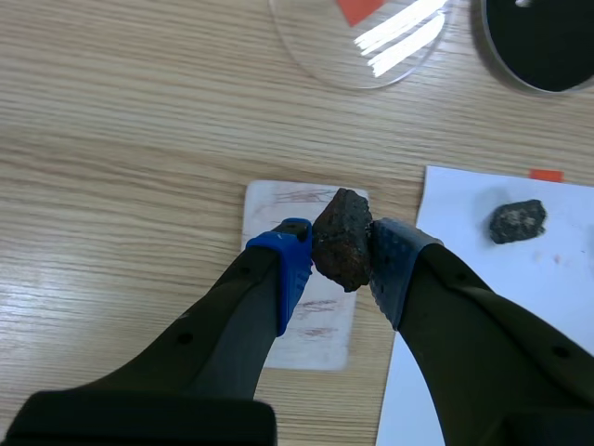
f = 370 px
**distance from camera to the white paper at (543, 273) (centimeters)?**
approx. 21.3 centimeters

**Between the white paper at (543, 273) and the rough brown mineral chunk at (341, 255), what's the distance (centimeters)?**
approx. 15.7 centimeters

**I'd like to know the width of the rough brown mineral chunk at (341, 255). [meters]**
approx. 0.019 meters

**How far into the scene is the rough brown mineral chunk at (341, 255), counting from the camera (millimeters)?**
approx. 127 millimeters

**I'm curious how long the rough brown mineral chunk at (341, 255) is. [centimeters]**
approx. 3.4 centimeters

